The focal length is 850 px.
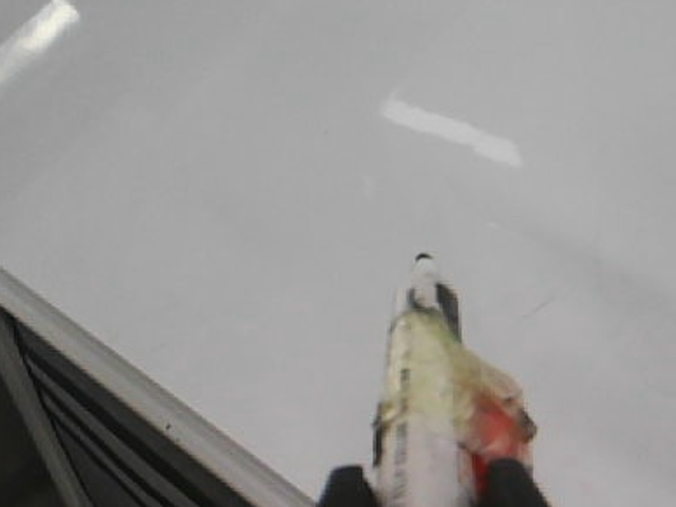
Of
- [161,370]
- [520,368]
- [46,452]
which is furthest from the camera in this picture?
[46,452]

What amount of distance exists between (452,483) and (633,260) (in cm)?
21.3

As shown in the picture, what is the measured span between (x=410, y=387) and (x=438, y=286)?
40mm

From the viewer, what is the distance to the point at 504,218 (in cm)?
33.2

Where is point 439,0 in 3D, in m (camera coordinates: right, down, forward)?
(0.042, -0.103, 0.352)

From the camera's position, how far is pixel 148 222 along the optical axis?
1.503ft

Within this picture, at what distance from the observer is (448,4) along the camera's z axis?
349 millimetres

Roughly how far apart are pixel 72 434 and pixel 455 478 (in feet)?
2.21

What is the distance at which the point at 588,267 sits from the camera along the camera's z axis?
0.31 metres

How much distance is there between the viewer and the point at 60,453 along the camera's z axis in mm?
820

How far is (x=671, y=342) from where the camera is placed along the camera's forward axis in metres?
0.29

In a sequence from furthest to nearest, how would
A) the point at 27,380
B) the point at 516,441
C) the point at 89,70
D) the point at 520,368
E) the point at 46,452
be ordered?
the point at 46,452
the point at 27,380
the point at 89,70
the point at 520,368
the point at 516,441

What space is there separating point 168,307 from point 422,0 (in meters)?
0.20

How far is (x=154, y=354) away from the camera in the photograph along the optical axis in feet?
1.49

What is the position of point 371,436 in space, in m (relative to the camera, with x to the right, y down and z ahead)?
(0.015, 0.080, 0.369)

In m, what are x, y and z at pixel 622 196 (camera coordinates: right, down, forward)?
(0.103, -0.021, 0.302)

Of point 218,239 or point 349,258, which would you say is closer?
point 349,258

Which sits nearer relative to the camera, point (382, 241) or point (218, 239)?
point (382, 241)

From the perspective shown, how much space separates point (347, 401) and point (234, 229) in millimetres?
103

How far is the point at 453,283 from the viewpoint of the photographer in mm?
346

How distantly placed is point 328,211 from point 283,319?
0.184ft

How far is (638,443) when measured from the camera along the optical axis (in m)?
0.30
